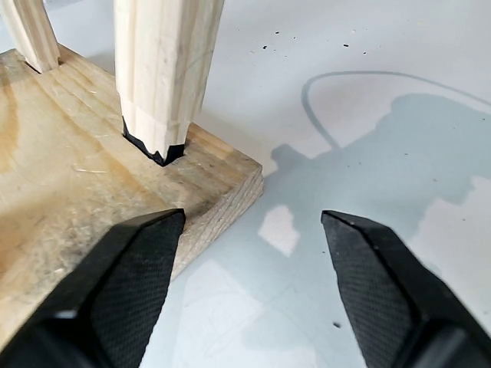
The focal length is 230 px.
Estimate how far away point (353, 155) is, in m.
0.154
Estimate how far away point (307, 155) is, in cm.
15.5
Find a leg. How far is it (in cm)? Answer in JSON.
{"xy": [166, 37], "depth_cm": 8.2}
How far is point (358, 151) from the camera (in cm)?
15.6
